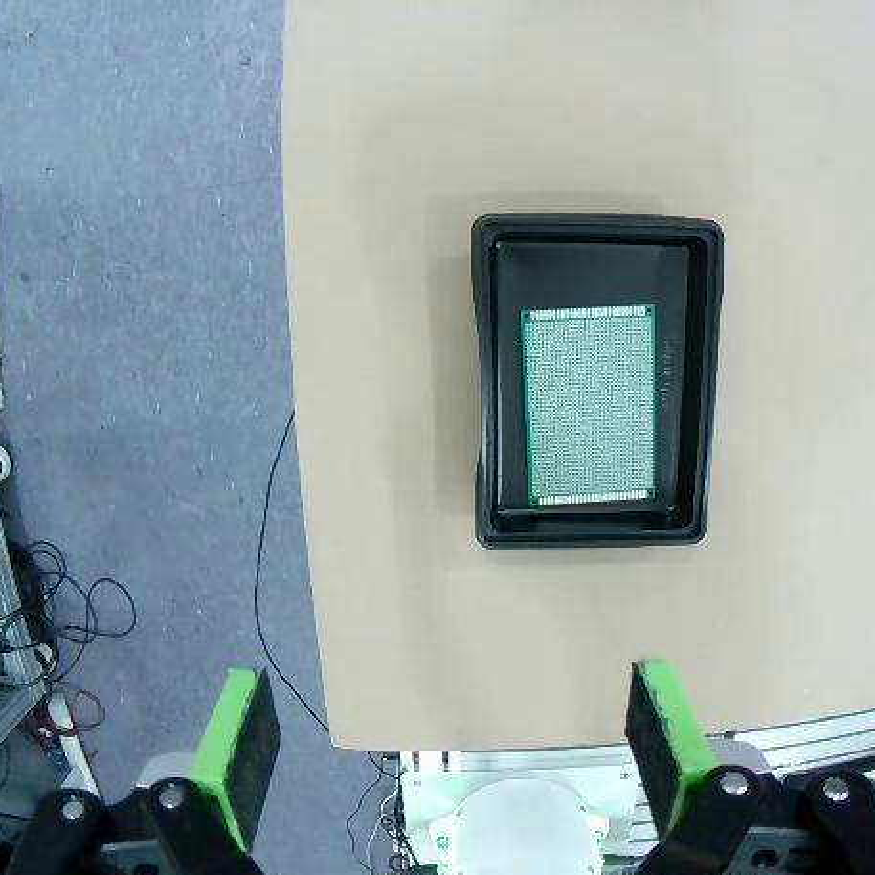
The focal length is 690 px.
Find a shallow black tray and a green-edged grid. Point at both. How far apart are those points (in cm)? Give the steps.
Shallow black tray: at (535, 259), depth ≈ 38.1 cm
Green-edged grid: at (590, 355), depth ≈ 39.7 cm
Difference across the image ≈ 6.3 cm
Depth difference = 39.7 − 38.1 = 1.6 cm
Straight-line distance = √(difference across the image² + depth difference²) = √(6.3² + 1.6²) = 6.5 cm
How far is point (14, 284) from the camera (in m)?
1.215
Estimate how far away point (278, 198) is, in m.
1.162
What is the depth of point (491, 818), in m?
0.607
